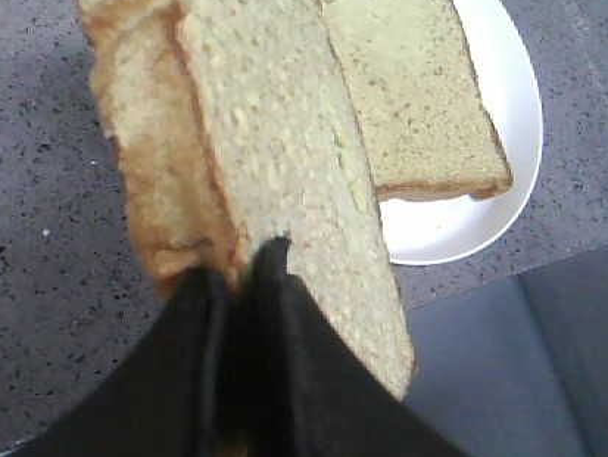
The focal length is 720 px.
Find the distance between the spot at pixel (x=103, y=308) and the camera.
25.9 cm
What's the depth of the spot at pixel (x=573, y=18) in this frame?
43.5 cm
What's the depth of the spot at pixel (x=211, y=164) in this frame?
11.5 cm
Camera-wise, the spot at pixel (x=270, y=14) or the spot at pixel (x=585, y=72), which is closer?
The spot at pixel (x=270, y=14)
